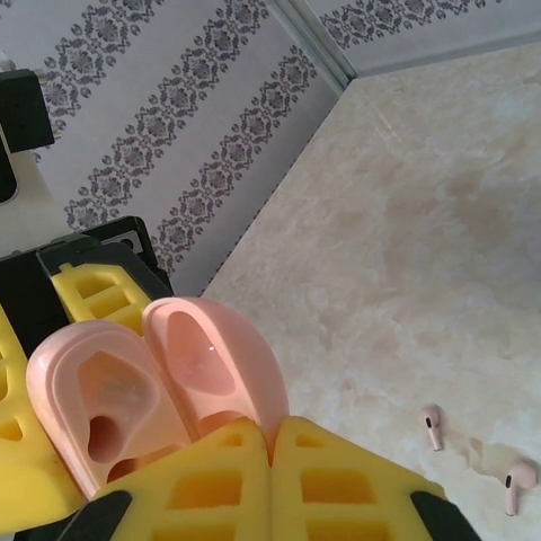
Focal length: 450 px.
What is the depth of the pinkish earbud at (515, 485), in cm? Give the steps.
Actual span ~ 2.7 cm
Opposite edges: (506, 501), (529, 465)
Span in pixels = sqrt((529 - 506)**2 + (501 - 465)**2) = 43 px
Depth = focal length * actual span / span in pixels = 450 * 2.7 / 43 = 28.3 cm
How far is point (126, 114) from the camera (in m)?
0.68
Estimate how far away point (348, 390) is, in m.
0.42
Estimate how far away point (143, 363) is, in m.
0.09
